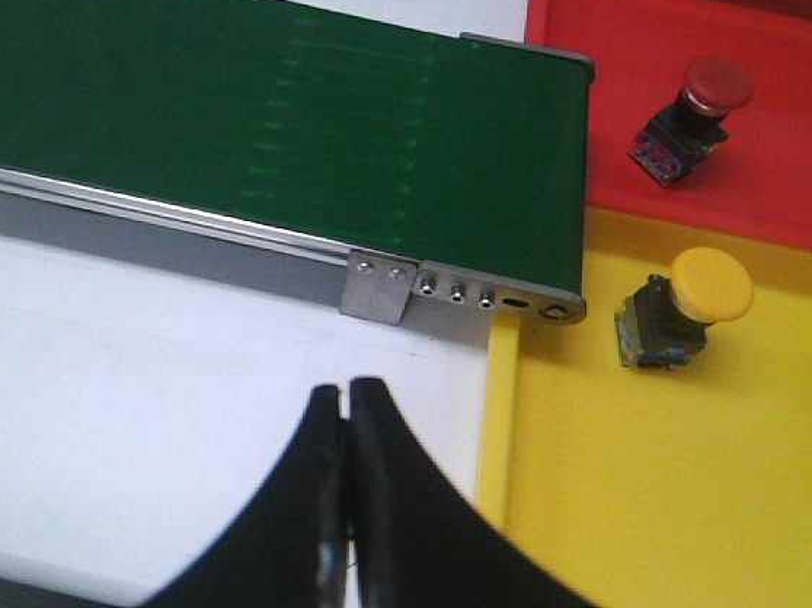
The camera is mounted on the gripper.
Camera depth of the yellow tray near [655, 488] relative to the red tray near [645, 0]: closer.
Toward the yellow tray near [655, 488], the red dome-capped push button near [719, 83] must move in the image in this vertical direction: down.
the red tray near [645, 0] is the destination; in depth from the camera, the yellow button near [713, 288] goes farther
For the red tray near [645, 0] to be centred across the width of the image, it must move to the left.
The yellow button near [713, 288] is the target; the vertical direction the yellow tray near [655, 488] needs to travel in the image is up.
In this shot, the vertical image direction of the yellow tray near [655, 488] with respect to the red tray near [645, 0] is down.
